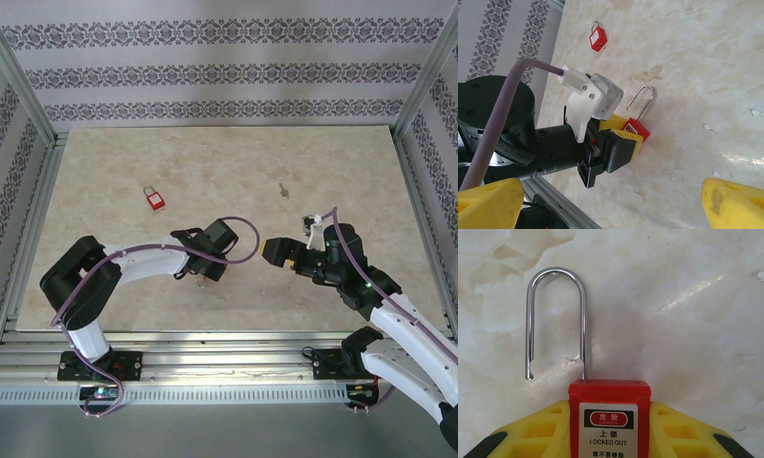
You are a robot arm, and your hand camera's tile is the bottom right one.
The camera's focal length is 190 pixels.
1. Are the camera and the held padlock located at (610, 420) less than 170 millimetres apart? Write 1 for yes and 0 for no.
1
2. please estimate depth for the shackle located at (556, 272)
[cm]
10.3
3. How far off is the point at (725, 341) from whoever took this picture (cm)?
10.2
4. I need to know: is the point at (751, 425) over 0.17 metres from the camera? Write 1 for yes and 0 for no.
0
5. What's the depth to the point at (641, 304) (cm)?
10.3
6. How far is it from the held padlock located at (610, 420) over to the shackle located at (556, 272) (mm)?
81
